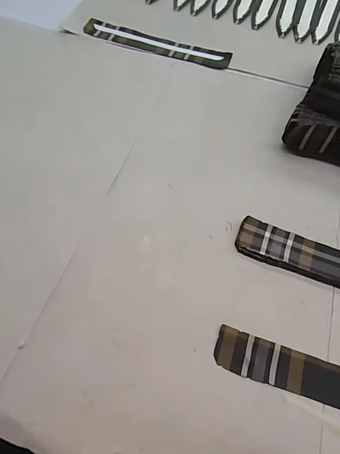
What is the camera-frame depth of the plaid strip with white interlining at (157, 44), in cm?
51.6
